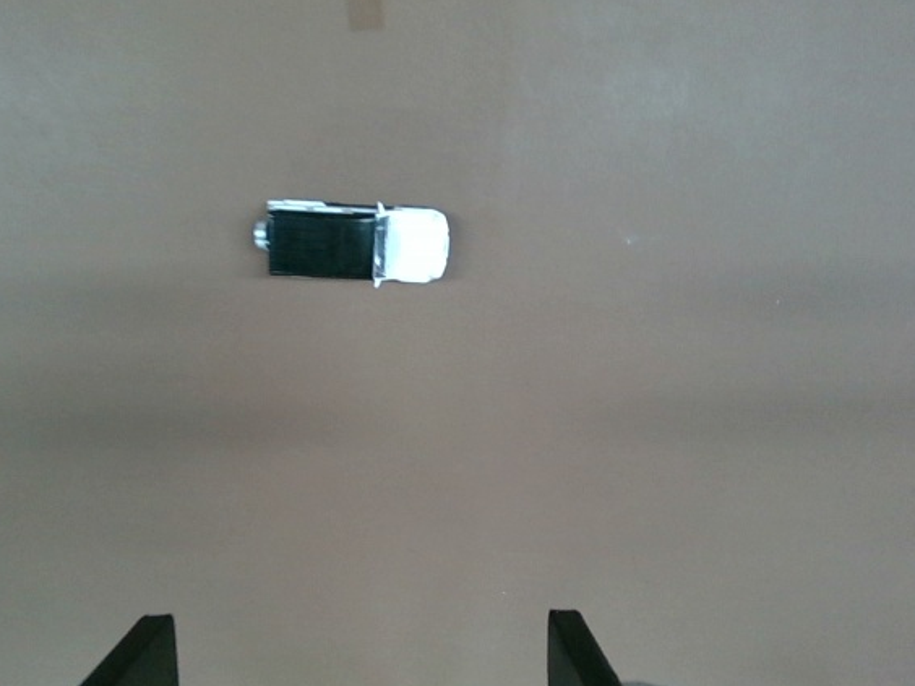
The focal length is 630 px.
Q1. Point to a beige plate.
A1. This image doesn't seem to have a beige plate in it.

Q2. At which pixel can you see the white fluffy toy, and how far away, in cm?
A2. I can't tell, because I don't see any white fluffy toy.

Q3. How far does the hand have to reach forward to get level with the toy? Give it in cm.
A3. Looks like 26.5 centimeters.

